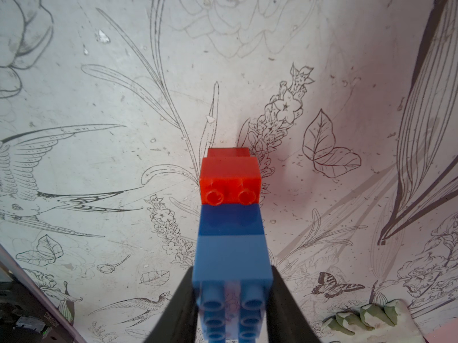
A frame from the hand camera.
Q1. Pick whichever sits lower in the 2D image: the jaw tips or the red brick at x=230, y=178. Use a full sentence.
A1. In the 2D image, the jaw tips appear lower than the red brick at x=230, y=178.

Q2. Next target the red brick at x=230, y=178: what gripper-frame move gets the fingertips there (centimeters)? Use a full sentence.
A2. To bring the fingertips to the red brick at x=230, y=178, the gripper must move 0.1 centimetres left, 3.9 centimetres up and 2.5 centimetres forward.

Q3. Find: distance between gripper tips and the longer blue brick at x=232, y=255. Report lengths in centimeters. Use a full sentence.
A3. The gap from the gripper tips to the longer blue brick at x=232, y=255 is around 1.8 centimetres.

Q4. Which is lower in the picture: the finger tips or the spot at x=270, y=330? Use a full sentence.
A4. The spot at x=270, y=330 is lower in the picture.

